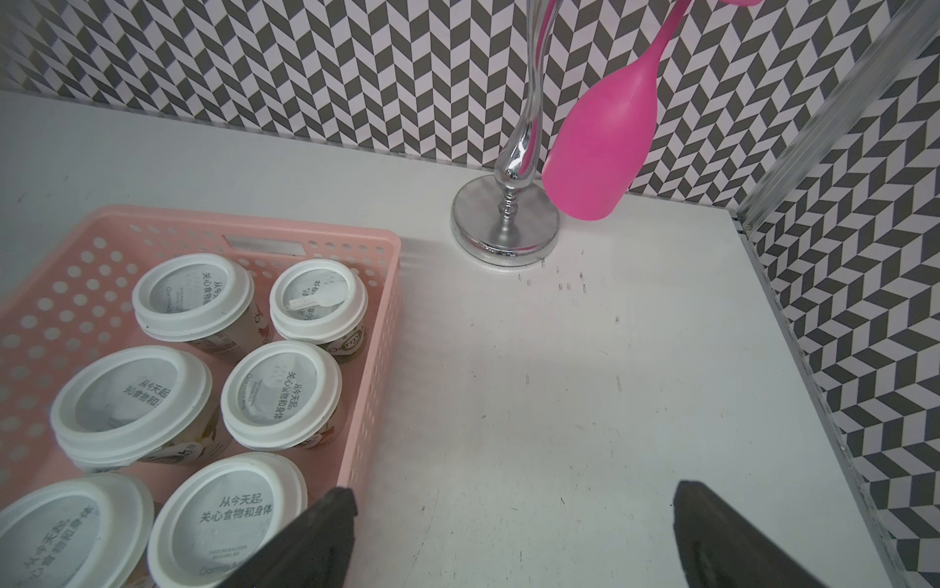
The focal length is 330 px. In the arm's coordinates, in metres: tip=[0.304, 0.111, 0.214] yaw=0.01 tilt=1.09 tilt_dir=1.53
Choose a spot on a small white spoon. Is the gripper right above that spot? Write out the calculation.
Small white spoon: pixel (317, 301)
Where the gripper would land: (469, 538)
Offset right in the image: about -0.137 m
Offset up in the image: about 0.146 m
Image right, in the arm's axes = (cos(yaw), sin(yaw)) = (cos(0.01), sin(0.01)) = (1.000, 0.010)
Image up, in the arm's axes = (-sin(yaw), cos(yaw)) = (-0.010, 1.000)
Move = offset right * image right + offset up * image up = -0.137 * (1.000, 0.010) + 0.146 * (-0.010, 1.000) = (-0.138, 0.145) m
Goal = tip + move = (0.304, 0.111) + (-0.138, 0.145) = (0.166, 0.256) m
Distance to move = sqrt((-0.138)^2 + 0.145^2) = 0.200 m
Lined up (within 0.02 m)? 0.200 >= 0.02, so no
